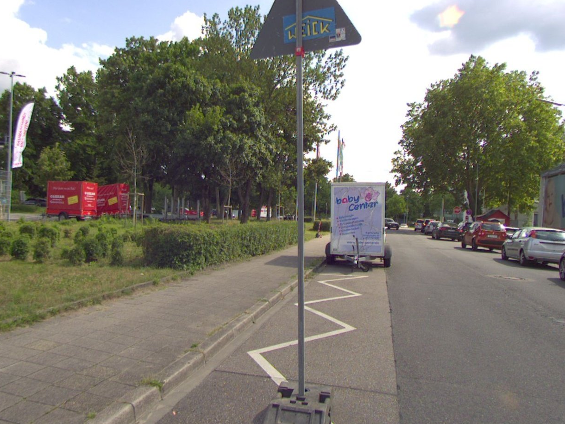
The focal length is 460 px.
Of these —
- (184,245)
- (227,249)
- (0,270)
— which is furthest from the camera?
(227,249)

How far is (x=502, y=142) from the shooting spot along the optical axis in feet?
180

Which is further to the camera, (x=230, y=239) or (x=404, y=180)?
(x=404, y=180)

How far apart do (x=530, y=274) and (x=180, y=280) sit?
34.6ft

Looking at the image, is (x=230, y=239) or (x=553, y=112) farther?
(x=553, y=112)

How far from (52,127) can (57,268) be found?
221 feet

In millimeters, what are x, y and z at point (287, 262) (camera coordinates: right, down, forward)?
(110, 1441, 13776)

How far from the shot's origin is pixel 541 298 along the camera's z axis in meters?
9.81

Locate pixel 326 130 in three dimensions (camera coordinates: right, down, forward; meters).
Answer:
(3.48, -6.32, 37.70)

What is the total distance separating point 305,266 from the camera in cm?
1303

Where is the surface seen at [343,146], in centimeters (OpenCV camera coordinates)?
(850, -898, 6652)

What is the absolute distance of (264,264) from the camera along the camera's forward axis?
12.6 m

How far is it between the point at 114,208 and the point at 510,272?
2247 cm

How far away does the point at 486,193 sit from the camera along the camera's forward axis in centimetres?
6709

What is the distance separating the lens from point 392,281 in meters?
11.1

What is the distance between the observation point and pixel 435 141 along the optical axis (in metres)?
56.5

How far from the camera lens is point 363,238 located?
1394 cm

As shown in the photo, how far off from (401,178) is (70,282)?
2605 inches

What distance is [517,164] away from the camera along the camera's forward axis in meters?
55.2

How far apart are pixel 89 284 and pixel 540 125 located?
6476 cm

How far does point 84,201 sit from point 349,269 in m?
17.9

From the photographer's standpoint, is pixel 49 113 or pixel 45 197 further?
pixel 49 113

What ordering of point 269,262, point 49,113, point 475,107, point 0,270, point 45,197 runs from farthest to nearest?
point 49,113 → point 475,107 → point 45,197 → point 269,262 → point 0,270
